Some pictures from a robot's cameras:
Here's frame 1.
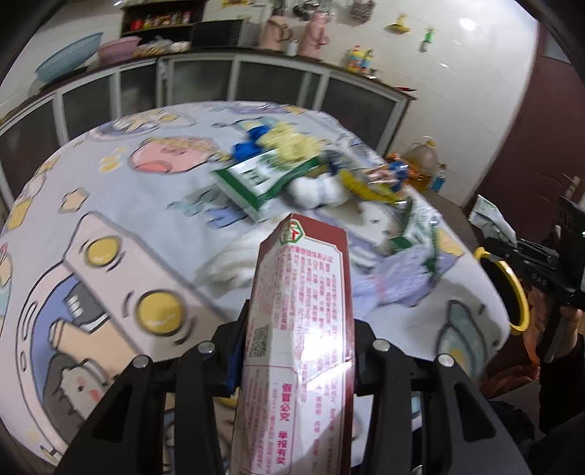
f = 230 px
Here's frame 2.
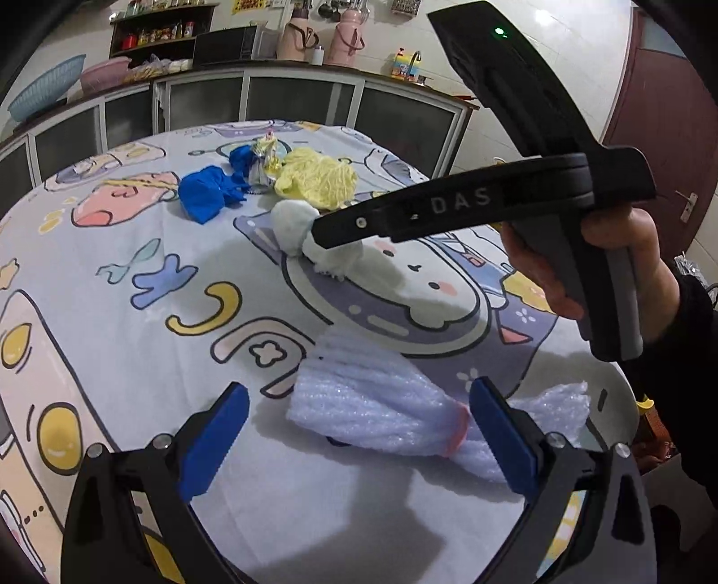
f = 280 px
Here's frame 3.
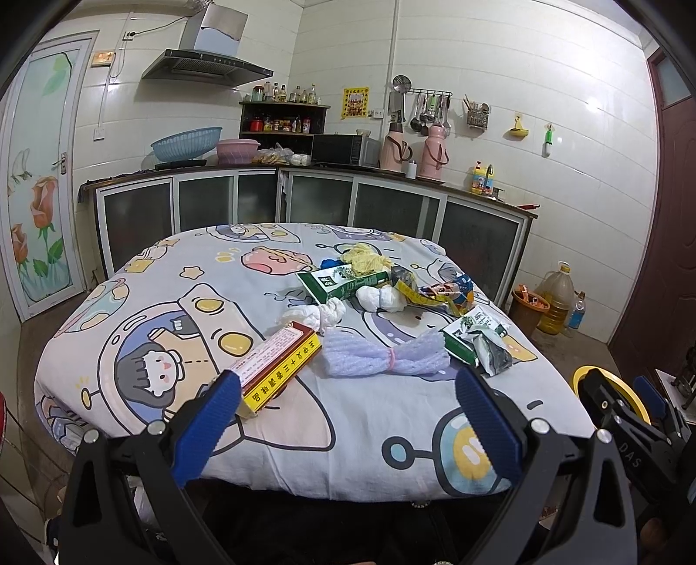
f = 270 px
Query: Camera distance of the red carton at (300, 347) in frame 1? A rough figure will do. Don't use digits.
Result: seven centimetres
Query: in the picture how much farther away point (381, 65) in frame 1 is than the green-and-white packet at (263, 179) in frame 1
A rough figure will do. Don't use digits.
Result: ninety-four centimetres
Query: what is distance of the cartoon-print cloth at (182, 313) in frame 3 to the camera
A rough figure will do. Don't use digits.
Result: thirty-four centimetres
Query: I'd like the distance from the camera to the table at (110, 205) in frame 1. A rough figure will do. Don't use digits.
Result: twenty-one centimetres
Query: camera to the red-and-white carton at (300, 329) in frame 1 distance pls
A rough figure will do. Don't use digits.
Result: seven centimetres
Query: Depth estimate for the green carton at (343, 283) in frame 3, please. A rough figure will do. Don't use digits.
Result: forty-five centimetres
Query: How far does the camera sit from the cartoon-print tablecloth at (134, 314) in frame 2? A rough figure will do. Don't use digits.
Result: thirteen centimetres
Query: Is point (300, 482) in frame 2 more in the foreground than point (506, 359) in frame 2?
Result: yes
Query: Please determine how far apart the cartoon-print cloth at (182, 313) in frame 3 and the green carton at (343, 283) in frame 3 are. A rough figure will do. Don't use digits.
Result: twenty-six centimetres
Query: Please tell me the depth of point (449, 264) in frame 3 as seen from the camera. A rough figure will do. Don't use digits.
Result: sixty-nine centimetres
